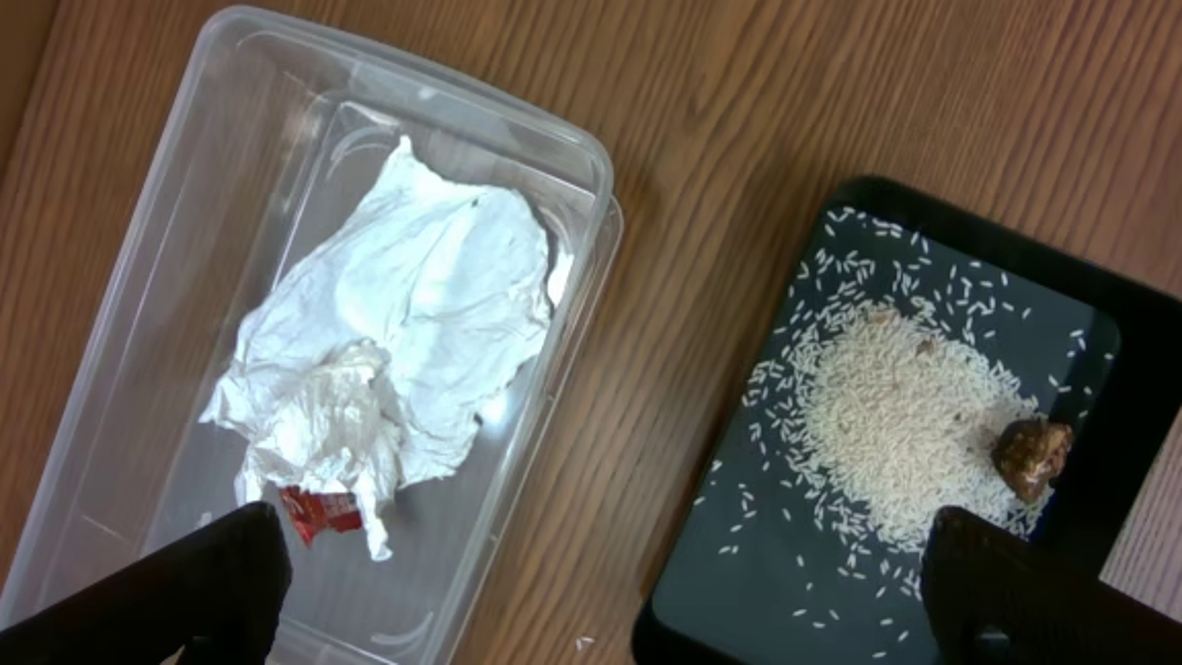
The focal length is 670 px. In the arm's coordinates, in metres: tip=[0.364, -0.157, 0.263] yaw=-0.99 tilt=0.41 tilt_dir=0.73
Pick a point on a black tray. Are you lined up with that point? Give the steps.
Black tray: at (719, 618)
Where the gripper would land: (637, 349)
Offset right in the picture ~ 0.046 m
Offset up in the picture ~ -0.147 m
Picture right, in the arm's axes = (cos(yaw), sin(yaw)) = (cos(-0.99), sin(-0.99)) = (0.549, -0.836)
Picture up, in the arm's axes = (-sin(yaw), cos(yaw)) = (0.836, 0.549)
Move = offset right * picture right + offset up * picture up = 0.046 * (0.549, -0.836) + (-0.147) * (0.836, 0.549) = (-0.098, -0.119) m
New position = tip + move = (0.364, -0.157) + (-0.098, -0.119) = (0.266, -0.276) m
Distance to move = sqrt((-0.098)**2 + (-0.119)**2) = 0.154 m
Lined up (within 0.02 m)? 0.154 >= 0.02, so no
